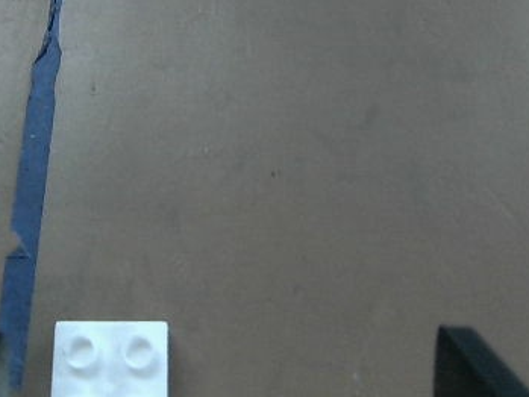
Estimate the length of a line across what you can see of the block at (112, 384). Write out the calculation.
Physical size ~ 3.2 cm
Edges: (52, 384), (167, 384)
Size in pixels = 167 - 52 = 115 px
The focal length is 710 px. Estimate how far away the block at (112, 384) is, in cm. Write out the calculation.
Distance = focal length * physical size / size in pixels = 710 * 3.2 / 115 = 19.8 cm
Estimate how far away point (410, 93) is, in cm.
24.6
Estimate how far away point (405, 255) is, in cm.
22.4
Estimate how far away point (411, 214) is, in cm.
22.9
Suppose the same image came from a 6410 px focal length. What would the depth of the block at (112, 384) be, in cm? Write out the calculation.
Distance = focal length * physical size / size in pixels = 6410 * 3.2 / 115 = 178.4 cm
